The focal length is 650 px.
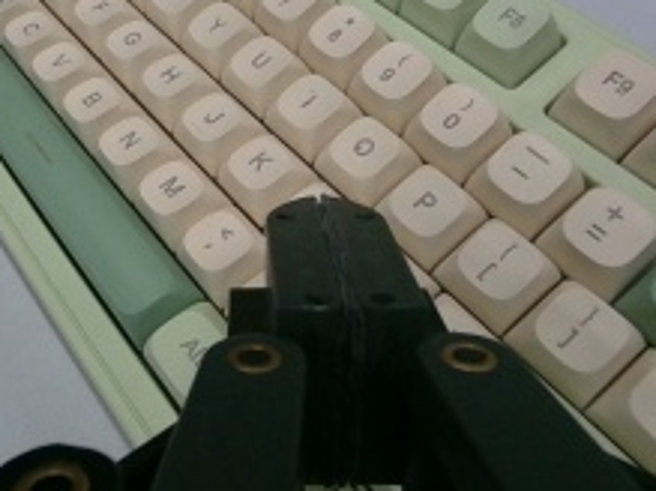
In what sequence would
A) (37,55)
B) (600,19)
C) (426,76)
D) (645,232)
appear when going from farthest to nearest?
(600,19) → (37,55) → (426,76) → (645,232)

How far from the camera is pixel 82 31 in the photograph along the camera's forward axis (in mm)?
178

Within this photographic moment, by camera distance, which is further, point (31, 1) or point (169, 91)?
point (31, 1)

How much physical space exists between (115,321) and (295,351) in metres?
0.083

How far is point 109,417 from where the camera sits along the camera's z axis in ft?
0.499

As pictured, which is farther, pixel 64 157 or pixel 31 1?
pixel 31 1

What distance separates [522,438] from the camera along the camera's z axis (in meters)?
0.058

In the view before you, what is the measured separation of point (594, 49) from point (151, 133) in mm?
106

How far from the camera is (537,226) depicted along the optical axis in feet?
0.442

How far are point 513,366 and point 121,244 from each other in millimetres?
100

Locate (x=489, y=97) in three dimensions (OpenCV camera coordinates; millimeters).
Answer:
(37, -34, 153)

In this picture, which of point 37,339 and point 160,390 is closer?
point 160,390

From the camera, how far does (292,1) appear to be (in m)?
0.166

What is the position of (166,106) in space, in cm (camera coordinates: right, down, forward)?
(-4.1, -3.5, 15.9)

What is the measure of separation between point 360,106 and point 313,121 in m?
0.013

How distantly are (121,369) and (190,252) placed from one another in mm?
28

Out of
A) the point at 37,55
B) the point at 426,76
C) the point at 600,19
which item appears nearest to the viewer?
the point at 426,76

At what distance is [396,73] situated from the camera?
15.1 cm

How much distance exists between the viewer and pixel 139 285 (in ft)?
0.451

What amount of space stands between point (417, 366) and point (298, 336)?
0.014m

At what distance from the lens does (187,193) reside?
14.6 centimetres

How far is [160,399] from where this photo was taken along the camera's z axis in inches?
5.11

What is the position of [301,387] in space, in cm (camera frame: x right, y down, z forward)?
(-0.3, 1.4, 6.4)
